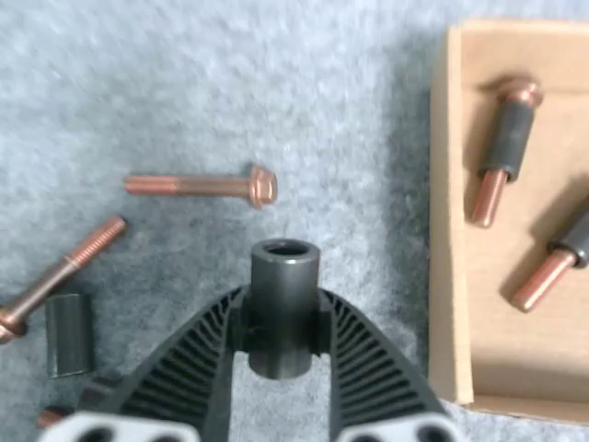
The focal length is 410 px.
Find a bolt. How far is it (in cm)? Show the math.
Position in the image: (259, 188)
Opposite edges: (125, 186), (276, 186)
Apparent size = 276 - 125 = 151 px
True size ≈ 7.3 cm
Distance = focal length * true size / apparent size = 410 * 7.3 / 151 = 19.8 cm
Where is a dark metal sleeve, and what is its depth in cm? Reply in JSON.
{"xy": [506, 151], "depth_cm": 18.5}
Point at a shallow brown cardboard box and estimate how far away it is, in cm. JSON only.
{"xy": [500, 359], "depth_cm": 17.6}
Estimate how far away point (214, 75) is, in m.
0.220
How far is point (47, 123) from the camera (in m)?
0.216
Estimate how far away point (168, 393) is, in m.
0.083
